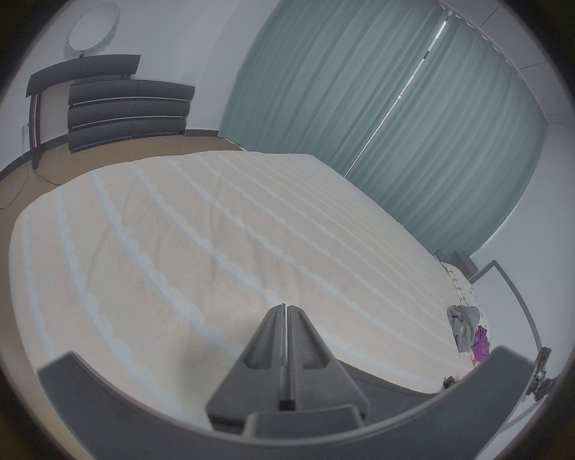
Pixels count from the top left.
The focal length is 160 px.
The nearer to the camera, of pixel column 393, row 304 and pixel column 341, row 221, is pixel column 393, row 304.
From the camera, pixel column 404, row 188 is more distant than pixel column 363, row 225 by 25.4 in.
The 3D distance between pixel column 155, row 149 and pixel column 393, row 304 comes to 71.3 in.
Measured from the camera, pixel column 421, row 165 is 40.7 in away.
Pixel column 155, row 149 has a depth from the camera of 39.9 in.
Pixel column 289, row 92 is at a depth of 48.8 in.
